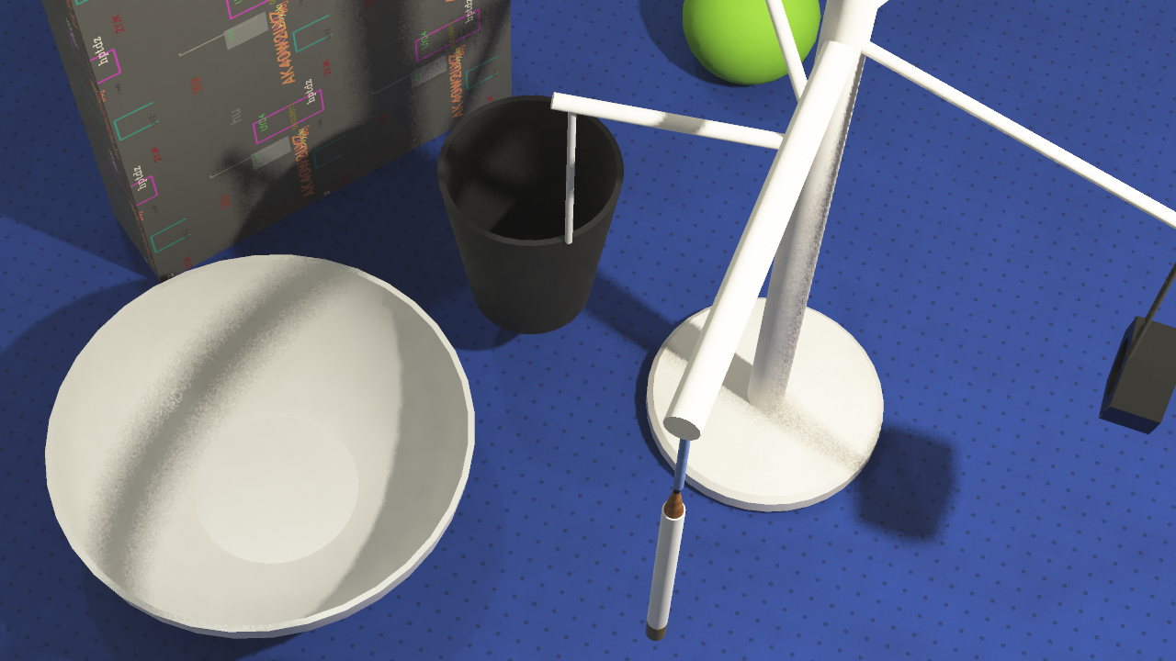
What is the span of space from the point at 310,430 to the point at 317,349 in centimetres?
4.1

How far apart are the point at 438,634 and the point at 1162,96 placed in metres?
0.516

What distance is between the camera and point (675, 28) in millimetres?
1067

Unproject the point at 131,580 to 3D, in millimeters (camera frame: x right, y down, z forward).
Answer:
(-209, 115, 846)

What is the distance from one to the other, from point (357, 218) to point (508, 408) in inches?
5.60

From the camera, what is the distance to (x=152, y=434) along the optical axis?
0.906m

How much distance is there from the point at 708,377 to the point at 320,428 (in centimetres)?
36.6

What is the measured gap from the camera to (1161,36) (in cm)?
107.3

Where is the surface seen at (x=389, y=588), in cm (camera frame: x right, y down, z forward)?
(-8.8, 11.5, 82.1)

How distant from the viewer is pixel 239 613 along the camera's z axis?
0.853 metres

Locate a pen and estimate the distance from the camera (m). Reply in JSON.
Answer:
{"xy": [665, 565], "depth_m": 0.697}

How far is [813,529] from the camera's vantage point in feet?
2.966

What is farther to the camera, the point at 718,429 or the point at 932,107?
the point at 932,107

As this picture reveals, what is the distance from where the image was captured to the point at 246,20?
0.854 m

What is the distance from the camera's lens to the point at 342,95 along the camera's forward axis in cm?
94.0

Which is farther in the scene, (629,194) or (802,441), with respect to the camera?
(629,194)

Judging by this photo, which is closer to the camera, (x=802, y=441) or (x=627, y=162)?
(x=802, y=441)

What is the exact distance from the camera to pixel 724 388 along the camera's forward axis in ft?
3.043

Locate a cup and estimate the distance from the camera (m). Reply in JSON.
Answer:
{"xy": [527, 202], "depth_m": 0.911}
